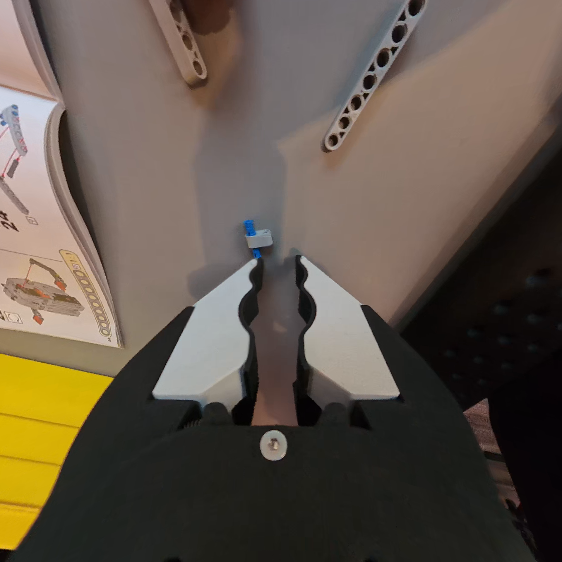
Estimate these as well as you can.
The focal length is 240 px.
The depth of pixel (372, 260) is 152 mm.
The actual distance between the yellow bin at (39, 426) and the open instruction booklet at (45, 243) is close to 157 mm.
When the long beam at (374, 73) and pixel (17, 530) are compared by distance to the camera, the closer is the long beam at (374, 73).
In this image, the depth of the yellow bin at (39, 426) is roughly 189 mm.
